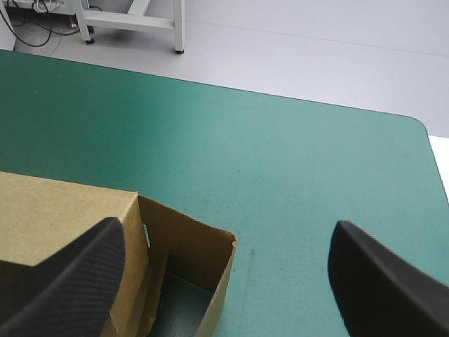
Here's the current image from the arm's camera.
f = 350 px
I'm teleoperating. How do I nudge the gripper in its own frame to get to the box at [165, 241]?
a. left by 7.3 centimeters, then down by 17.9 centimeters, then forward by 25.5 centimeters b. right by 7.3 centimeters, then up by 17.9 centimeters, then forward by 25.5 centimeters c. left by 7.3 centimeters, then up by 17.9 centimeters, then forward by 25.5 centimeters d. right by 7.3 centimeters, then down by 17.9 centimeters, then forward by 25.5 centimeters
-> a
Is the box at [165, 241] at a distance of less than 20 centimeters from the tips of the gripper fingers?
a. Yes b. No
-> b
